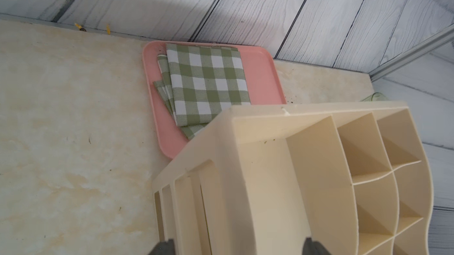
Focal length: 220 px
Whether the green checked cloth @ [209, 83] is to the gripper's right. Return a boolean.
false
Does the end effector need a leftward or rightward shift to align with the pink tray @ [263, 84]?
right
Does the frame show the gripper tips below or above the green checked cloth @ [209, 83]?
below
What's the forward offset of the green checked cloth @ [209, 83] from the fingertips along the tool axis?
352 mm
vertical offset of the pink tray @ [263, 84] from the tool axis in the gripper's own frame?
down 70 mm
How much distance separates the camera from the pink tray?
515 mm
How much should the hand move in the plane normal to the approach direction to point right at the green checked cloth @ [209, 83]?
left 44 mm; down 41 mm
